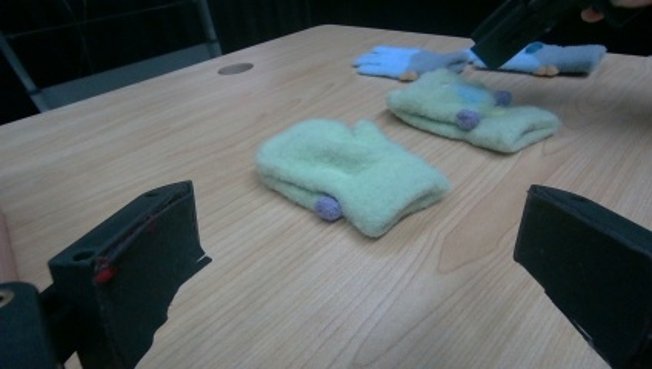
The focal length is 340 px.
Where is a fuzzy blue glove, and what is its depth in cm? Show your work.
Position in the image: (399, 63)
Opposite edges: (356, 61), (463, 67)
Size in pixels = √((463 − 356)² + (67 − 61)²) = 107 px
Real size ≈ 12.3 cm
Distance = focal length × real size ÷ size in pixels = 340 × 12.3 ÷ 107 = 39.1 cm
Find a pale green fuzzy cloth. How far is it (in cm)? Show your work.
Position in the image: (335, 160)
Opposite edges: (278, 135), (424, 207)
Size in pixels = √((424 − 278)² + (207 − 135)²) = 163 px
Real size ≈ 10.5 cm
Distance = focal length × real size ÷ size in pixels = 340 × 10.5 ÷ 163 = 21.9 cm
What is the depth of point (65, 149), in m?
0.31
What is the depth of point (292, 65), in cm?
44.6
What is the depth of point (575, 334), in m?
0.13
